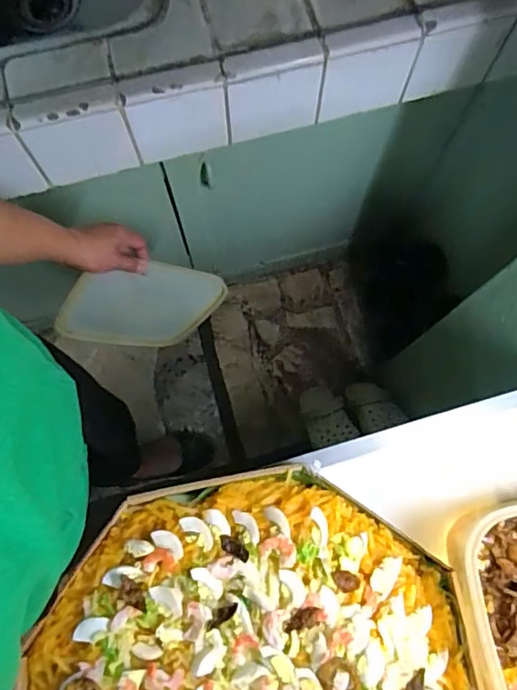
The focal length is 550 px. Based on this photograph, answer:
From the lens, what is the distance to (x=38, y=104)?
0.577 m

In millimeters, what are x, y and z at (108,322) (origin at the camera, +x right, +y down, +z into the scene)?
(-222, -33, 812)

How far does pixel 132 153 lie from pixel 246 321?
28.85 inches

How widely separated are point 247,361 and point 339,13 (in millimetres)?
847

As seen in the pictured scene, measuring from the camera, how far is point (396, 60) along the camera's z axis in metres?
0.596

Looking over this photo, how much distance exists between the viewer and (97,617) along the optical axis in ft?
1.613

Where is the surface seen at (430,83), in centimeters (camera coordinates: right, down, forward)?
(21.0, -31.9, 66.8)

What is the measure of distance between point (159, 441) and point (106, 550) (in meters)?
0.768

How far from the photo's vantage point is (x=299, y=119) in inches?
26.02

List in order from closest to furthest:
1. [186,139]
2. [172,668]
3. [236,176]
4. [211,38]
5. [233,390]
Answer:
[172,668] → [211,38] → [186,139] → [236,176] → [233,390]

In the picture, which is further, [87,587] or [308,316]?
[308,316]

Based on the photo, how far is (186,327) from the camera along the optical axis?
851mm

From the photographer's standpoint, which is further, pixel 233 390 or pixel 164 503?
pixel 233 390

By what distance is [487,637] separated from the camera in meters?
0.508

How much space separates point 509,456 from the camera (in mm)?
570

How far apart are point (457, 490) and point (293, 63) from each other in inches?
18.80

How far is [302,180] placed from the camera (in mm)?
1013

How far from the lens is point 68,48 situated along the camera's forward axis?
59.5 cm

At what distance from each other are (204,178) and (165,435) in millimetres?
636

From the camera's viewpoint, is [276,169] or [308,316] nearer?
[276,169]

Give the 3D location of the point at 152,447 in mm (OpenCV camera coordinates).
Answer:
(-246, 237, 1270)

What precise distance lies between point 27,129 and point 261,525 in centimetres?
46.8

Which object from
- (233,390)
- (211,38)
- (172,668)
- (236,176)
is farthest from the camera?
(233,390)
